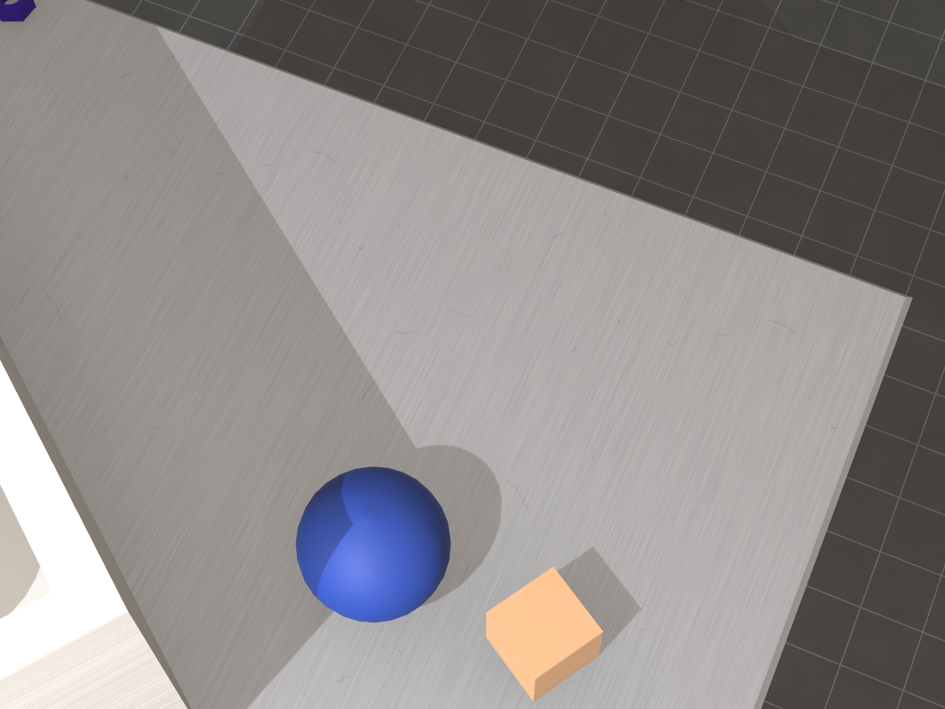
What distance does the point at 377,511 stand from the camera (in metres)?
0.45

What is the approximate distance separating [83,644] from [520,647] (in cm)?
13.5

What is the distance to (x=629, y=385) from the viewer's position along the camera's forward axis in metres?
0.52

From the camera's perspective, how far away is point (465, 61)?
170.3 cm

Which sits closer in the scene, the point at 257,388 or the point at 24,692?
the point at 24,692

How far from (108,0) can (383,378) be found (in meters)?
1.32

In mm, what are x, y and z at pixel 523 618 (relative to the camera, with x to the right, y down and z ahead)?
(14, 71, 460)

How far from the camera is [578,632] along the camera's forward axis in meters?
0.46

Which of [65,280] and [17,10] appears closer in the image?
[65,280]

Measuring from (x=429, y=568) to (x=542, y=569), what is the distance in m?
0.04

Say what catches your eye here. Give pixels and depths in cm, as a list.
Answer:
- ball [373, 544]: 45.0 cm

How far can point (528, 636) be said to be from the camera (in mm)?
458

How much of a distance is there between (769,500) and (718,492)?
1.5 cm

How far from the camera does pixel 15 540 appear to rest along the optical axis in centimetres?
49.3

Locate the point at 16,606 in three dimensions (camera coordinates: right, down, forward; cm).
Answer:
(-13.0, 7.2, 48.4)

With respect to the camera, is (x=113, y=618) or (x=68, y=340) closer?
(x=113, y=618)

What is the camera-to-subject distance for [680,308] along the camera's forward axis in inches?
20.79

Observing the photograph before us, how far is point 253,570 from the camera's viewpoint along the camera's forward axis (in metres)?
0.49
